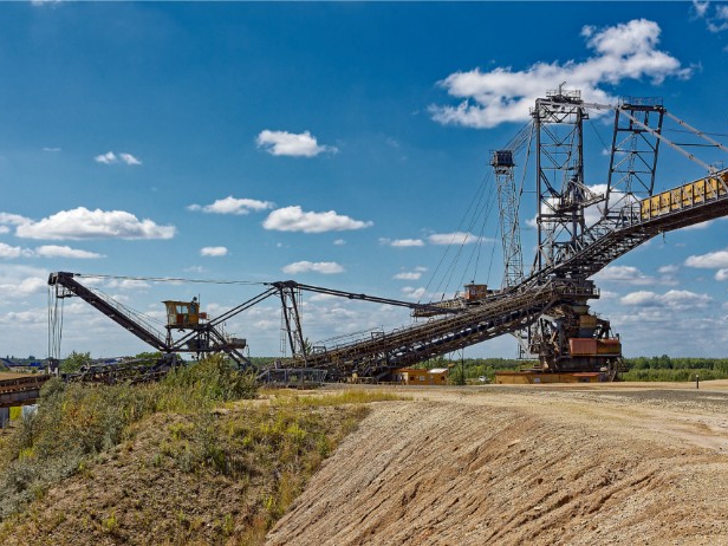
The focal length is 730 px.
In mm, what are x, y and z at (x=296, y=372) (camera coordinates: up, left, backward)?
(-7301, 4967, -53137)

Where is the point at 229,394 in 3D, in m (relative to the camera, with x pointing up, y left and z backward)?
(-6.19, 6.85, -37.12)

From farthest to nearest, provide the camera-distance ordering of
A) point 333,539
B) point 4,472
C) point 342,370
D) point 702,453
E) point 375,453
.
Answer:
point 342,370, point 4,472, point 375,453, point 333,539, point 702,453

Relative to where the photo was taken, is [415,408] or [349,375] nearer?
[415,408]

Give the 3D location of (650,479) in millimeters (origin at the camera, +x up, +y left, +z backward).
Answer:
(-3455, -4798, -12246)

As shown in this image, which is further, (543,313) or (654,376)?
(654,376)

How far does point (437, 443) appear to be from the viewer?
21.4 metres

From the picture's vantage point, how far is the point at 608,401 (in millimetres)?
27552

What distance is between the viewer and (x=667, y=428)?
17.5 meters

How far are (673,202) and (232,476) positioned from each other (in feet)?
110

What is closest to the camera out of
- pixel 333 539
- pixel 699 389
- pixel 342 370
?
pixel 333 539

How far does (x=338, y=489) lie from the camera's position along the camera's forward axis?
22.8 meters

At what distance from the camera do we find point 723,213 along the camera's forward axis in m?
43.6

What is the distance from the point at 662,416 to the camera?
20.7 meters

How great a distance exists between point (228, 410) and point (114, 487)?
7529mm

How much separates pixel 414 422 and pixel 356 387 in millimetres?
18575

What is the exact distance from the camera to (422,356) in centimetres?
5661

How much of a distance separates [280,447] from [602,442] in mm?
14863

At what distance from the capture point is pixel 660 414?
21468 millimetres

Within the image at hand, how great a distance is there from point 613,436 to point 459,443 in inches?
220

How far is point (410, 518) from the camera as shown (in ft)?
55.5

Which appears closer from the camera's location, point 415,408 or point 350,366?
point 415,408

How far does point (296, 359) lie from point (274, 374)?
481 cm
